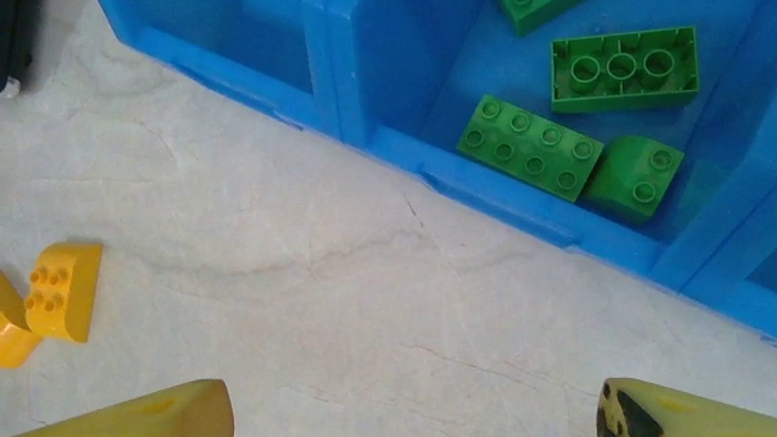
Would cropping away the left half of this picture keep the green brick at (510, 139) in view?
Yes.

Suppose someone rolled the green brick at (510, 139) directly at the yellow brick at (64, 274). Would it head toward the left or right of the photo?
Left.

If this photo were flipped upside down, would the green brick at (510, 139) appear above the yellow brick at (64, 274)?
No.

If this photo were printed on thin paper and viewed from the back against a light, which side would the yellow brick at (64, 274) be on, right or left?
Right.

